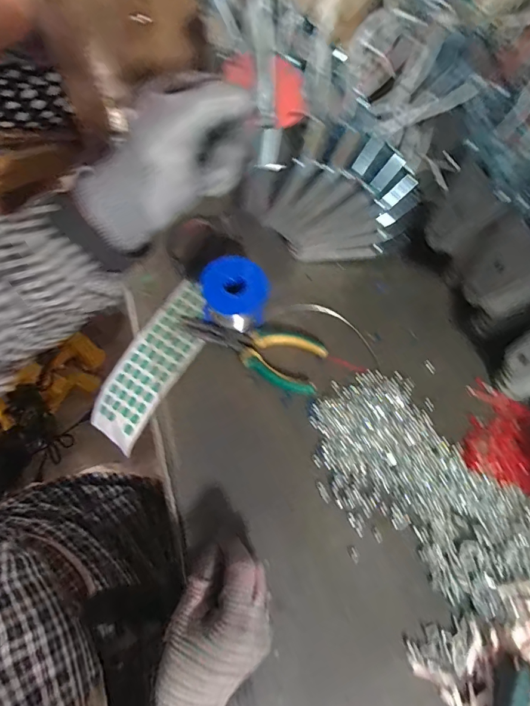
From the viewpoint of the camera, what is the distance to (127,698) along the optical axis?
366 millimetres

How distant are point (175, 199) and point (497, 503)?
41.0 cm

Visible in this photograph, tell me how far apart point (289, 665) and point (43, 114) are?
98.8 cm

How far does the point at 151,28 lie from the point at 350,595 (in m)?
0.566

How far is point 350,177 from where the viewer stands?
374mm

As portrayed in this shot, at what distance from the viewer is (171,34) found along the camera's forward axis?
0.416m

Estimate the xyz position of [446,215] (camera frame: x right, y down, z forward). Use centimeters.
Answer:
(17.5, -13.3, 40.6)

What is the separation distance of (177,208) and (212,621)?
301 millimetres

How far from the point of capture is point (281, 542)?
1.289 feet

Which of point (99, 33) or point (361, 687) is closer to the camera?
point (361, 687)

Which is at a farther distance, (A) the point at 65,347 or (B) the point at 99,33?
(A) the point at 65,347

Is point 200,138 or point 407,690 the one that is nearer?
point 200,138

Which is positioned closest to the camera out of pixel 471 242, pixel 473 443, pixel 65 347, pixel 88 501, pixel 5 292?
pixel 5 292

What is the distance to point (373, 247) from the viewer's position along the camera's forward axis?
49.4 cm

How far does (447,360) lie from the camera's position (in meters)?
0.484

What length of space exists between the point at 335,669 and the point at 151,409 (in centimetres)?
28.6

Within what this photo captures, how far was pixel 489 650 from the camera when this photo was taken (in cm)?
36.7

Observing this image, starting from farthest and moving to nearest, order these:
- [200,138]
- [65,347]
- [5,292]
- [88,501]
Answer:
[65,347] > [88,501] > [5,292] > [200,138]

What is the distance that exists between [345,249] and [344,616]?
0.376m

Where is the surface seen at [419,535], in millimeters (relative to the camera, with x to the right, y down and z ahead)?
(149, 176, 406)

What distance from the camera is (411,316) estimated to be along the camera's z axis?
500 mm

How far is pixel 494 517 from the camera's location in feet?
1.358

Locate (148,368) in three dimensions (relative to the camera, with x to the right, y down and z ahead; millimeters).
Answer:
(-123, 16, 445)
